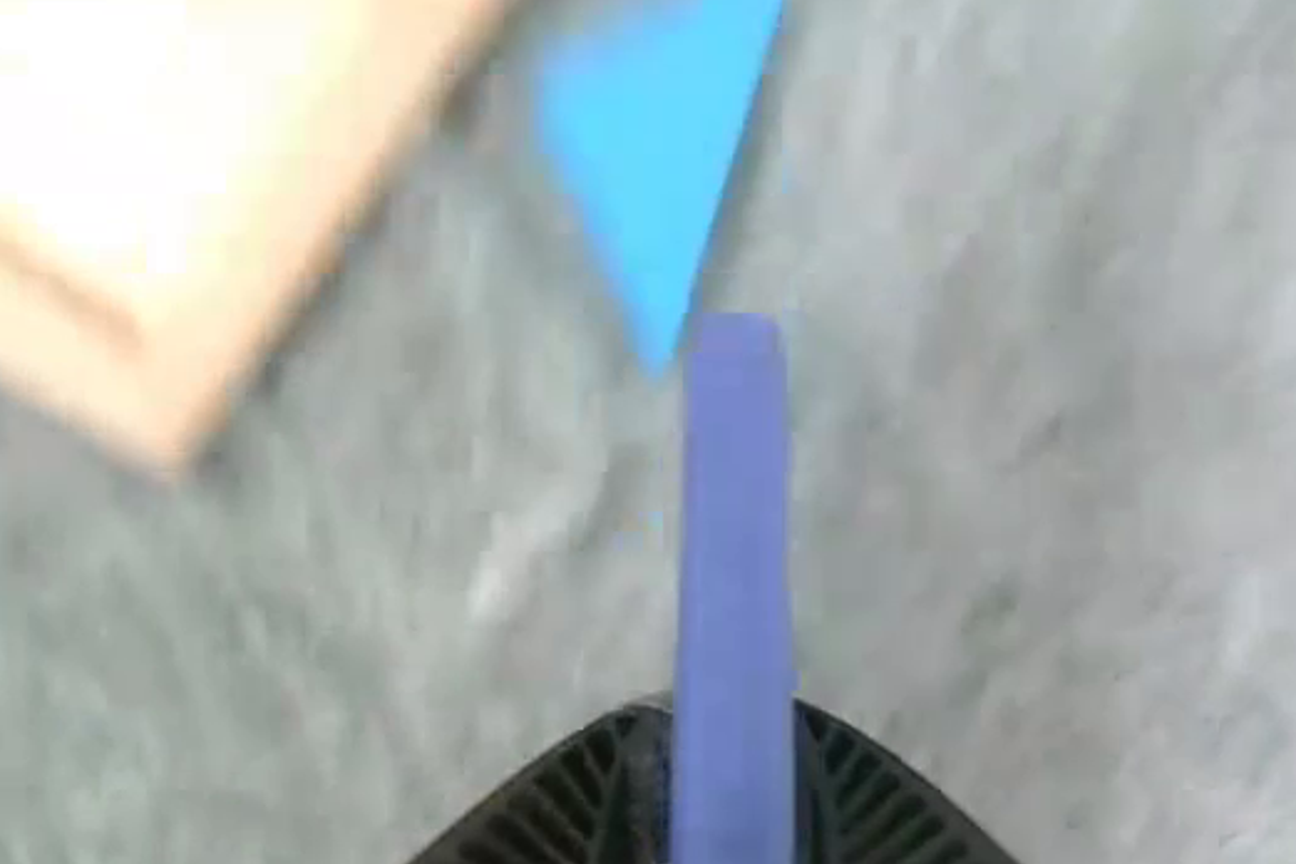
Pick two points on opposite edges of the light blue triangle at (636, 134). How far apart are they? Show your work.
Actual size ≈ 2.5 cm
Opposite edges: (537, 103), (733, 166)
Size in the image = sqrt((733 - 537)^2 + (166 - 103)^2) = 206 px
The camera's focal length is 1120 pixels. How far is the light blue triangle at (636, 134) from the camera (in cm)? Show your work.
Depth = focal length * actual size / size in the image = 1120 * 2.5 / 206 = 13.6 cm
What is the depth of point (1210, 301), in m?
0.186
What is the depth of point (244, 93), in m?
0.128
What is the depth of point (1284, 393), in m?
0.198
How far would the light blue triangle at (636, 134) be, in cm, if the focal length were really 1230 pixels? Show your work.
Depth = focal length * actual size / size in the image = 1230 * 2.5 / 206 = 14.9 cm
